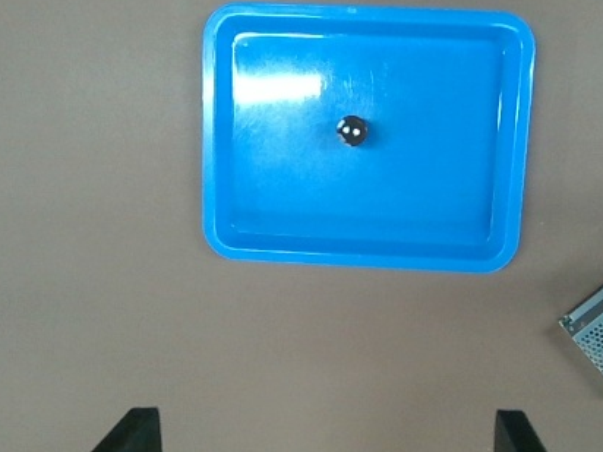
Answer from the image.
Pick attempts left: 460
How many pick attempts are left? 460 pick attempts
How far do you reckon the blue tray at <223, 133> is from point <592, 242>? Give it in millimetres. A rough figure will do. 413 mm
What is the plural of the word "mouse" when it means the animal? Mice
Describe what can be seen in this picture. A small round black object with white spots sits in a blue rectangular tray on a plain brownish-grey surface, with part of a perforated metal object at the right edge and two dark gripper tips at the bottom.
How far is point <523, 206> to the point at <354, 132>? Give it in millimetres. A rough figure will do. 203 mm
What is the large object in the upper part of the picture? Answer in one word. Tray
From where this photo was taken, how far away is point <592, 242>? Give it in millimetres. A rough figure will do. 586 mm
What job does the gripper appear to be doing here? Possibly picking up or placing a small object
